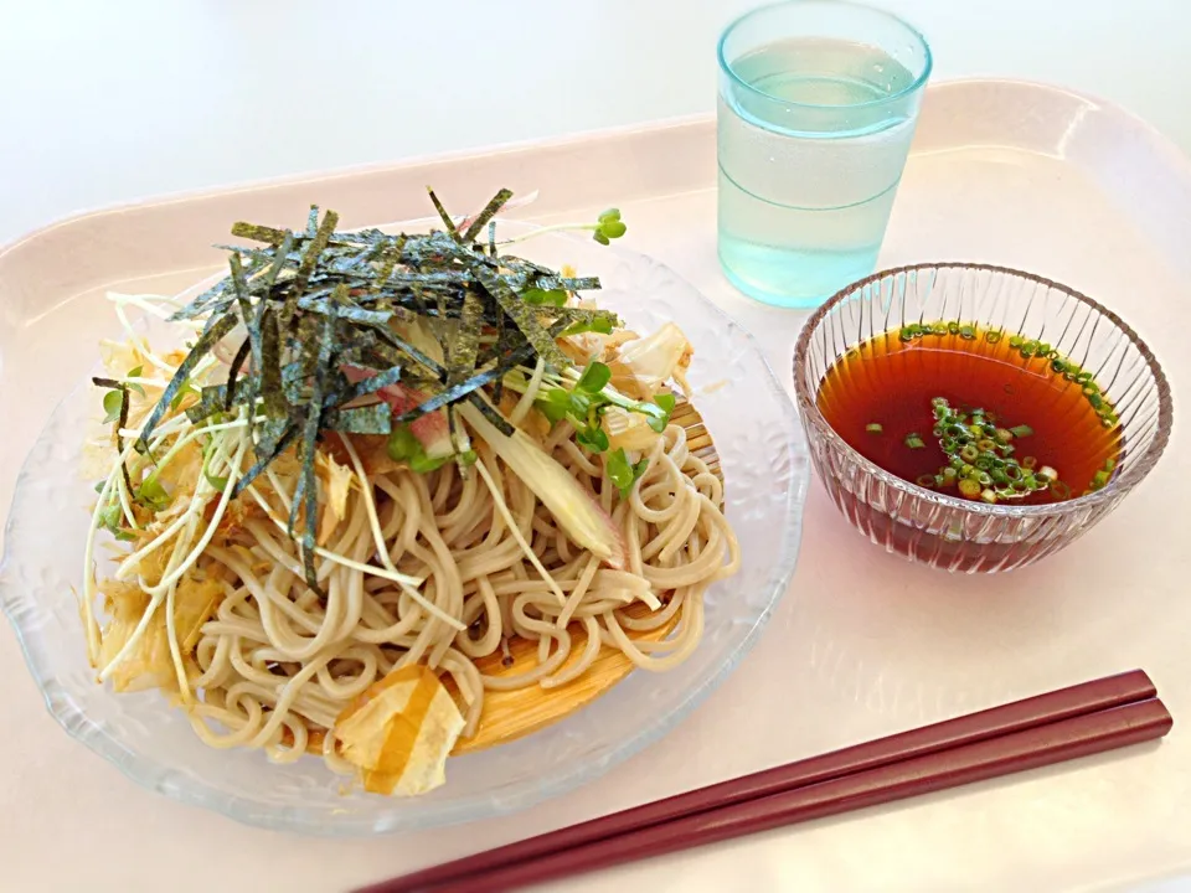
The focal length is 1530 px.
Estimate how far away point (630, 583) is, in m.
0.440
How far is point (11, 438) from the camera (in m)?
0.518
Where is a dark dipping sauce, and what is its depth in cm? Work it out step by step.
Position in the image: (969, 386)
Opposite edges: (823, 381), (1118, 433)
Apparent span = sqrt((1118 - 823)^2 + (433 - 381)^2) = 300 px
Physical span ≈ 9.6 cm
Depth = focal length * physical span / apparent span = 1530 * 9.6 / 300 = 49.0 cm
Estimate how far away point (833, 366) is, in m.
0.498
